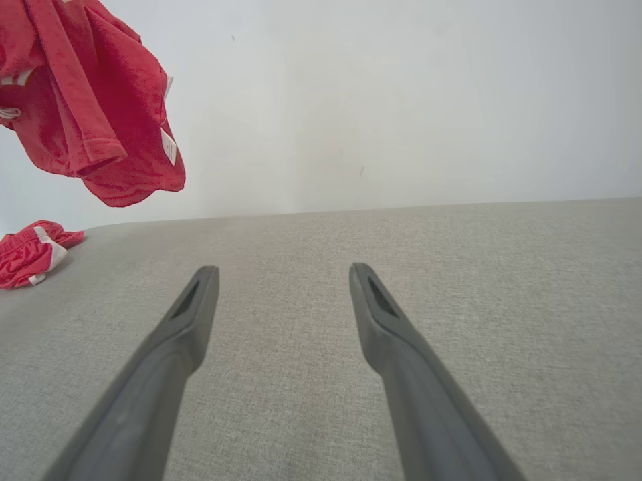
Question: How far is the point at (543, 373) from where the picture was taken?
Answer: Somewhere near 0.190 meters.

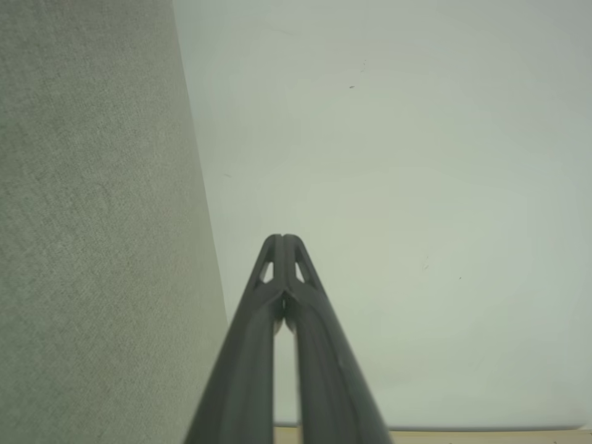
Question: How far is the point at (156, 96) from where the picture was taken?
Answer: Somewhere near 0.271 meters.

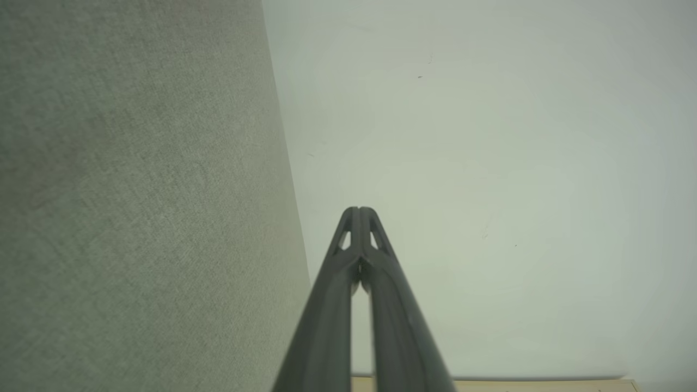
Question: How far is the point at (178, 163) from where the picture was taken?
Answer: Somewhere near 0.176 meters.

